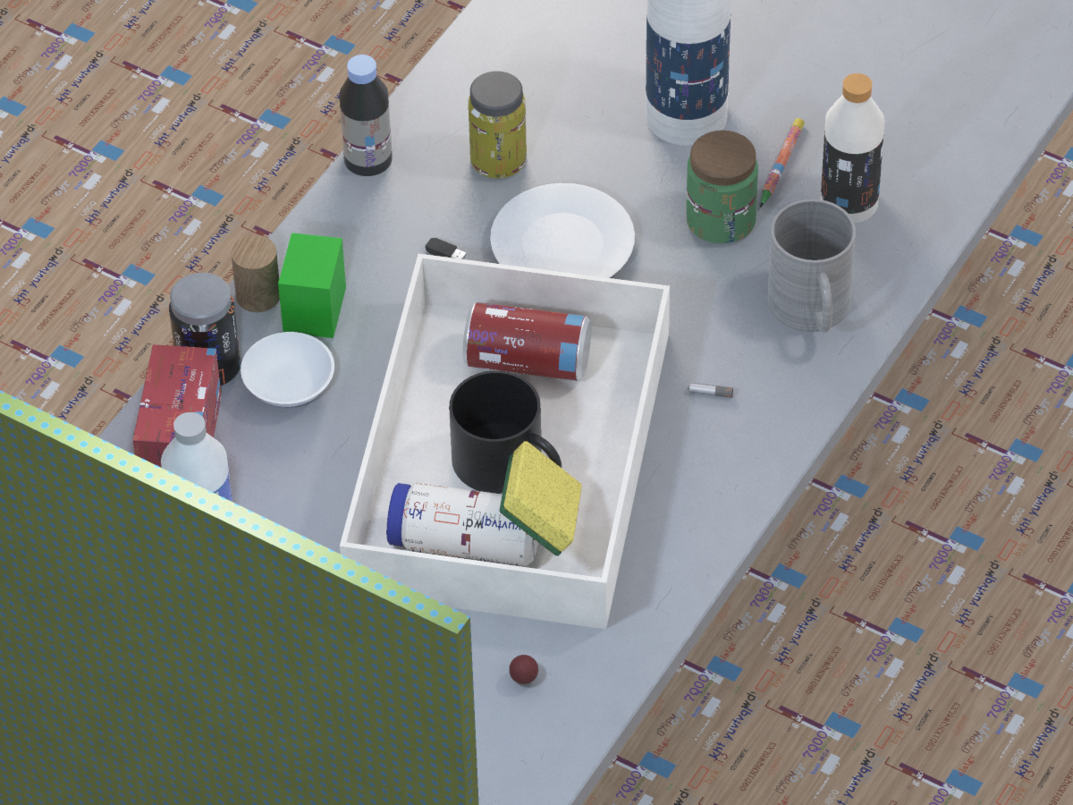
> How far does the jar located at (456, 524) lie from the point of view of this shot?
386 cm
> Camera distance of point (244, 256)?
407 cm
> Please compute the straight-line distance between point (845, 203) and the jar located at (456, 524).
60 cm
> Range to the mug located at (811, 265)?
400 cm
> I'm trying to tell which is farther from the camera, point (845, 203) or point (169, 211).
point (169, 211)
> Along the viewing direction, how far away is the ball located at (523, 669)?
379 cm
